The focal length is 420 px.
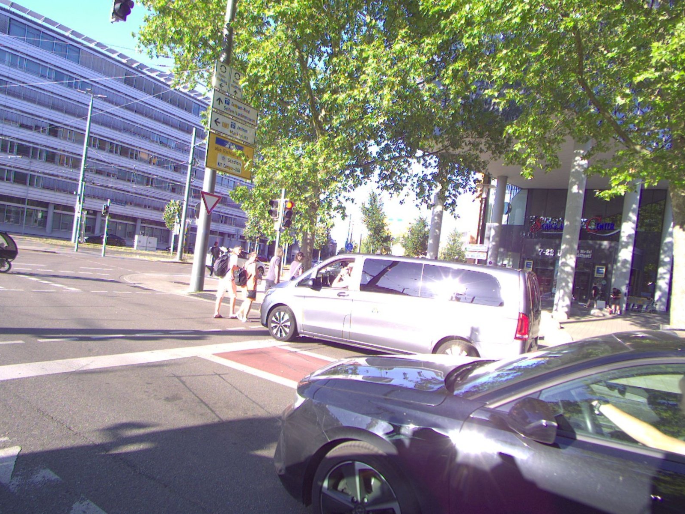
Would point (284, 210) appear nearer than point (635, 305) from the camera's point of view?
Yes

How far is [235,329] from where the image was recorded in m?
8.88

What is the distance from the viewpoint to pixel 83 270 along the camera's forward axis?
1781 centimetres

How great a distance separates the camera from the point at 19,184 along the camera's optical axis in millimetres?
51145

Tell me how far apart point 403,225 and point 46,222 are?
45616 millimetres

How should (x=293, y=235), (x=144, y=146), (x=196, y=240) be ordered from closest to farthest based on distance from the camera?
(x=293, y=235), (x=144, y=146), (x=196, y=240)

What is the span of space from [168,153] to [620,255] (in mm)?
62019

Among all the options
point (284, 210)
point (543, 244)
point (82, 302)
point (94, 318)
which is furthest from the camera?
point (543, 244)

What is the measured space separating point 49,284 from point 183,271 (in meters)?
12.9

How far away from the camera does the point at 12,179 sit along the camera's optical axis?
50.4m

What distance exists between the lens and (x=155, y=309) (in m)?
10.2

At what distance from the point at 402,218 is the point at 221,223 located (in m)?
40.7

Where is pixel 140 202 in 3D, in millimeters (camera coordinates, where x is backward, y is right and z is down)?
(-63511, -30534, -7859)

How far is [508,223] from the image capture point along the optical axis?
1558 inches

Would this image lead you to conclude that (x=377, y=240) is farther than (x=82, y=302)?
Yes

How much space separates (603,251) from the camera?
30967 millimetres

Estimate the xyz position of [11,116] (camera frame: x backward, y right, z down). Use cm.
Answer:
(-4988, -3934, -1599)

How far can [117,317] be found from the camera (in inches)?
329

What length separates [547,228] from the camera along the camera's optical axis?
115ft

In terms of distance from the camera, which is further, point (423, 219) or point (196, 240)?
point (196, 240)

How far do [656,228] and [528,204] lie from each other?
31.3 feet

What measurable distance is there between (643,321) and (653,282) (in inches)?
413

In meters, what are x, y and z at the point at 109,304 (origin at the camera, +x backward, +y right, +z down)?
(-9.87, -5.52, 1.08)
